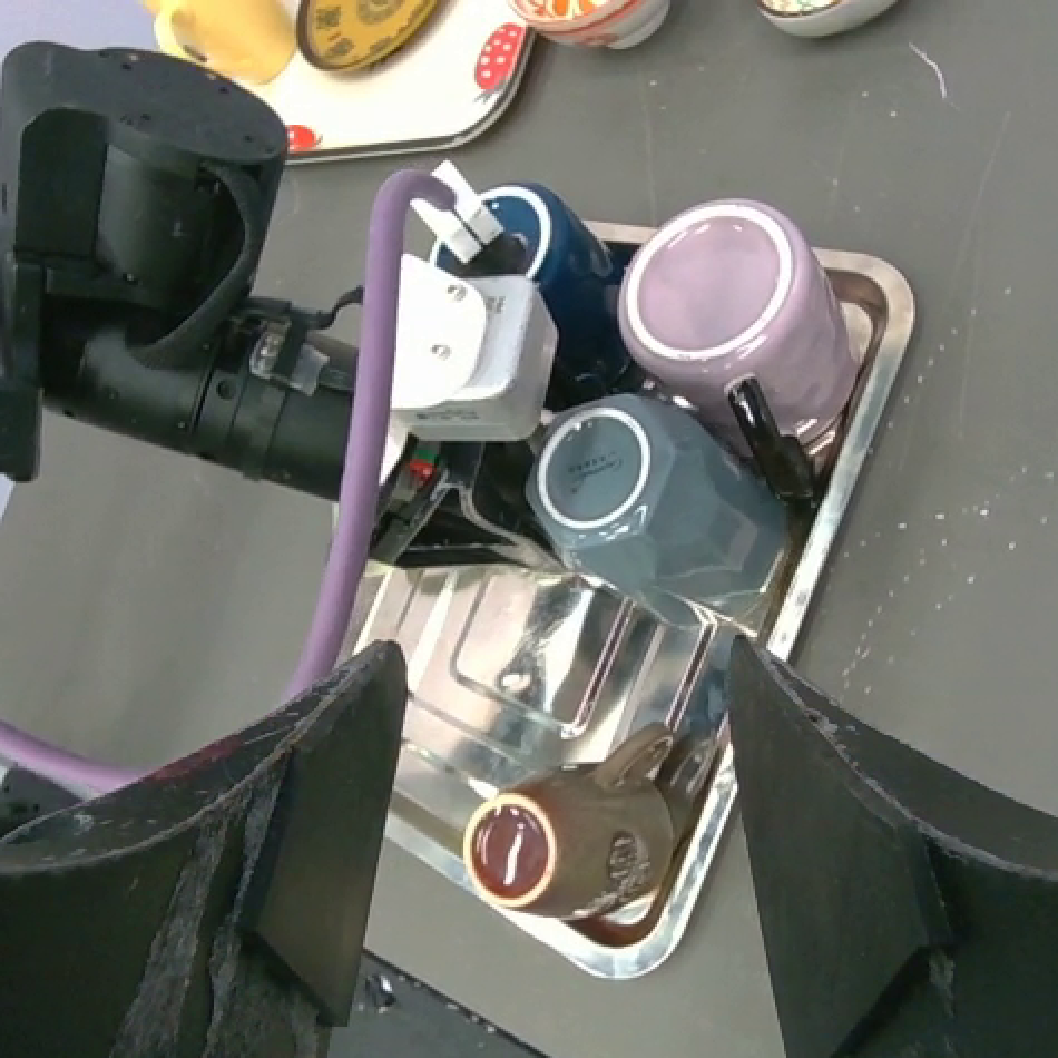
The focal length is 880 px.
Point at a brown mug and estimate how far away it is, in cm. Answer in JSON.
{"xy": [571, 845], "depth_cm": 32.7}
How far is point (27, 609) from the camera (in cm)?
67.2
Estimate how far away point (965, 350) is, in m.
0.384
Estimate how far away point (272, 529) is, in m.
0.563
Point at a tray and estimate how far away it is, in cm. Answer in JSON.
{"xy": [535, 669], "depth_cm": 44.6}
